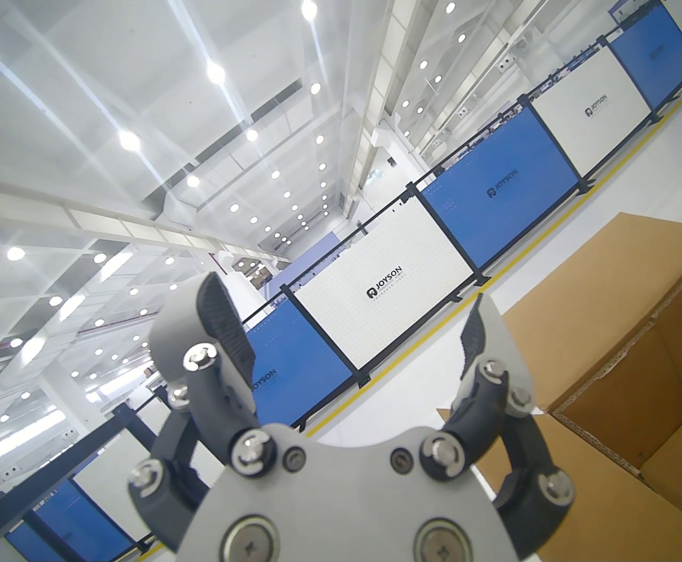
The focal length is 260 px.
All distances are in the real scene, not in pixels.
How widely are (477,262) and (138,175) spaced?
9.340 meters

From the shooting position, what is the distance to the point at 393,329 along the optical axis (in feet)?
7.952

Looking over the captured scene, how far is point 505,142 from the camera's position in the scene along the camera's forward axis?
2353mm

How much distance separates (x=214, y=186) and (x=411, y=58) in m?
8.404

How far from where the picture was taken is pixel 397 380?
2.034 meters

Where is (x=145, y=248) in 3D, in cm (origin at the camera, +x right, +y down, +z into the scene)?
(-717.4, -115.5, 870.7)

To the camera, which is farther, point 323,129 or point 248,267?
point 248,267

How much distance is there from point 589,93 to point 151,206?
36.228 ft

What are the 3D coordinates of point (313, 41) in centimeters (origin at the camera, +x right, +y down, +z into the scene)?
(-105.1, -708.1, 715.1)

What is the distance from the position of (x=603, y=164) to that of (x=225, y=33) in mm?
8018

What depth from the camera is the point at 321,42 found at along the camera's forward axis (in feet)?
23.944

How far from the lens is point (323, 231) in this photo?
43.250 feet

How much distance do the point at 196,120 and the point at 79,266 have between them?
5.699m

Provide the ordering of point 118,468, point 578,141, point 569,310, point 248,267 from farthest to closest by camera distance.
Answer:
1. point 248,267
2. point 578,141
3. point 118,468
4. point 569,310

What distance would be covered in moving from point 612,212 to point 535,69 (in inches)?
434.66

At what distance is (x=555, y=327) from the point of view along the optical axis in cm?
29.9

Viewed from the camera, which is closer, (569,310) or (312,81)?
(569,310)

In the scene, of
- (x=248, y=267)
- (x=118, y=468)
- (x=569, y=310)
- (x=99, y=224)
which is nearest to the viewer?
(x=569, y=310)

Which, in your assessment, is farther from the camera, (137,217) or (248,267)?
(248,267)

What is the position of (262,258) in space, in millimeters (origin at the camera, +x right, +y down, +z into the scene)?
(-4359, -1184, 12971)

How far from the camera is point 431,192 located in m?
2.358

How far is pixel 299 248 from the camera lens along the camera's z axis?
43.536ft

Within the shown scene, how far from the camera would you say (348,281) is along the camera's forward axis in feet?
7.764
